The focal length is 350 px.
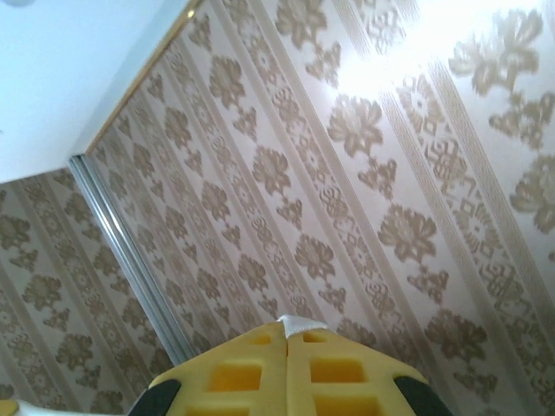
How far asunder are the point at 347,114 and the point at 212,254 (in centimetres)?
37.2

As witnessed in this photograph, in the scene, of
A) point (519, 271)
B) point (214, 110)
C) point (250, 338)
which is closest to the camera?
point (250, 338)

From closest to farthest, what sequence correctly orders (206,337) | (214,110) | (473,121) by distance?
(473,121)
(214,110)
(206,337)

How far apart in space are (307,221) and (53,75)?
1.325ft

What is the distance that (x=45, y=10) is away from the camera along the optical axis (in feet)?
1.223

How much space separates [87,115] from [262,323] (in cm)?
49.0

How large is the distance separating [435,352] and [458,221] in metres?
0.180

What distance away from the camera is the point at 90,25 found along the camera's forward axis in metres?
0.421

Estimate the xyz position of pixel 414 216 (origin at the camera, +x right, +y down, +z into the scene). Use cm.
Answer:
(15.0, 1.0, 37.3)

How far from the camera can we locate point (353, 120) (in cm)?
37.6

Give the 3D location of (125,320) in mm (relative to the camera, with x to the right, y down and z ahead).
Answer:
(-343, 253, 777)

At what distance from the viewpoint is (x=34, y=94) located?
0.493m

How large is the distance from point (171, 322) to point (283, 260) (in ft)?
1.422

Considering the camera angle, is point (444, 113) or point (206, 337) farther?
point (206, 337)

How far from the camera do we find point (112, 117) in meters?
0.667

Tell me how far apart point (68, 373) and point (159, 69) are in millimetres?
608

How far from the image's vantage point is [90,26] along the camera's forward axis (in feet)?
1.387

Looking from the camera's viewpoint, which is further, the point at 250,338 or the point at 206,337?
the point at 206,337

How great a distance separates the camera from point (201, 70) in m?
0.485

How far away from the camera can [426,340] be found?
0.420 metres

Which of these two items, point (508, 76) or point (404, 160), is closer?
point (508, 76)

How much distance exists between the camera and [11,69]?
426 mm

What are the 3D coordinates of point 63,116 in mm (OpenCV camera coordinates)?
(-363, -156, 582)
